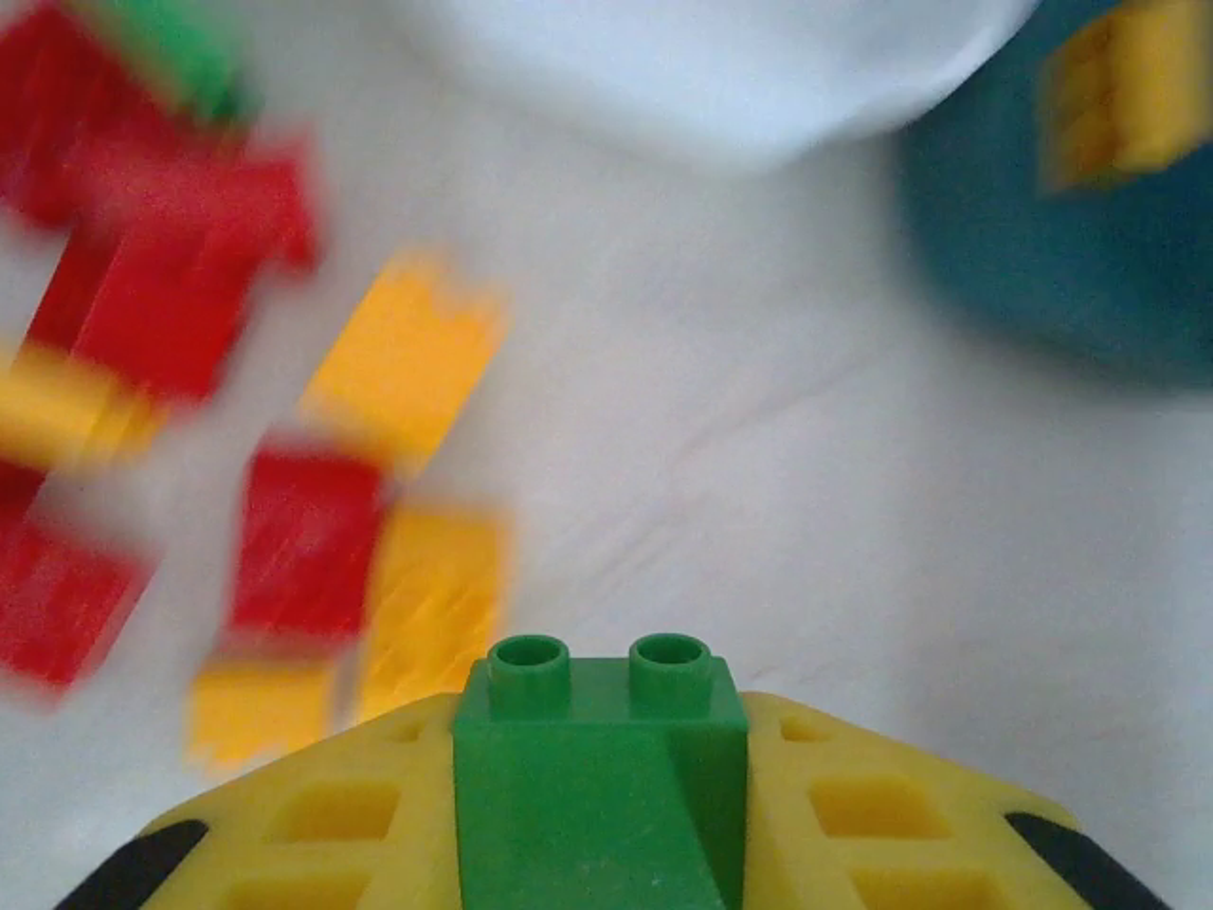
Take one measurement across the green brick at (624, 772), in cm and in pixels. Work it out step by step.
Physical span ≈ 2.8 cm
Edges: (455, 772), (745, 772)
Apparent span = 745 - 455 = 290 px
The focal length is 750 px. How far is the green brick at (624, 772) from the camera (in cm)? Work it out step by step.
Distance from the camera = focal length * physical span / apparent span = 750 * 2.8 / 290 = 7.2 cm
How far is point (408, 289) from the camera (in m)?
0.170
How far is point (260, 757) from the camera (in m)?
0.179
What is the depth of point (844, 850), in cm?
5.8
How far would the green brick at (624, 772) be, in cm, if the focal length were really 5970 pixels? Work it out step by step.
Distance from the camera = focal length * physical span / apparent span = 5970 * 2.8 / 290 = 57.6 cm
